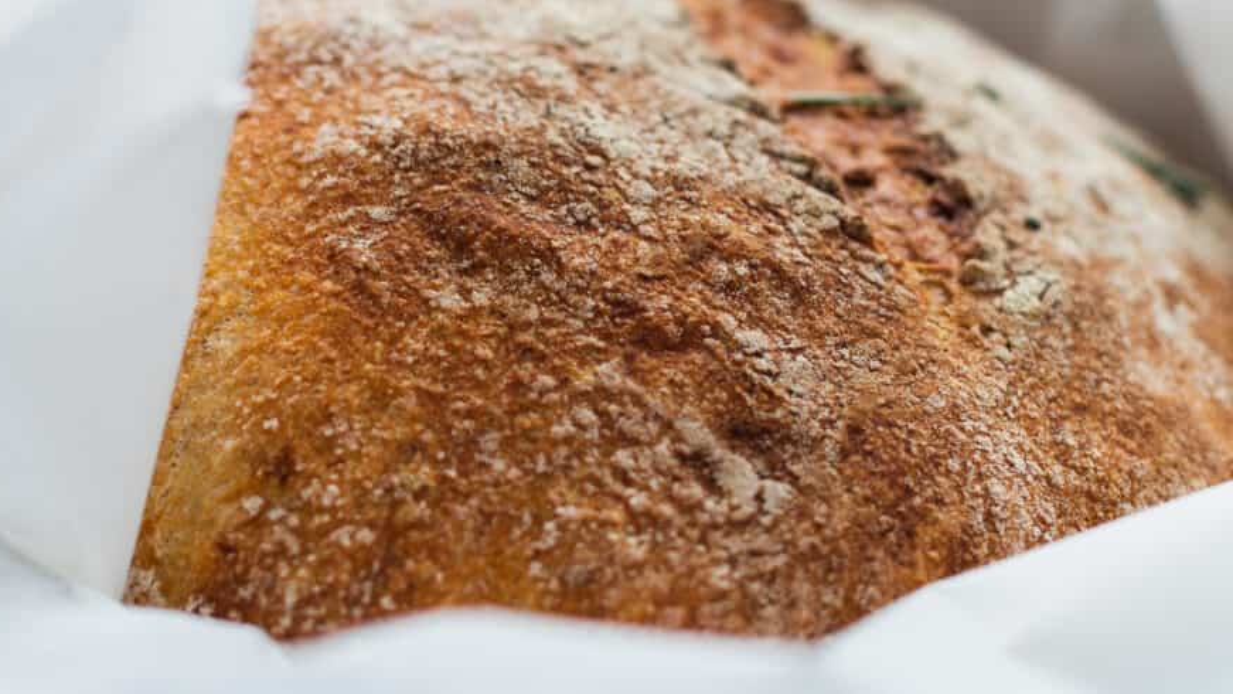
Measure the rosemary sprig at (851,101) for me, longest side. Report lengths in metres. About 0.023 m, I think.
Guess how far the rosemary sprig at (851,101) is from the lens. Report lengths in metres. Looks like 0.342 m.
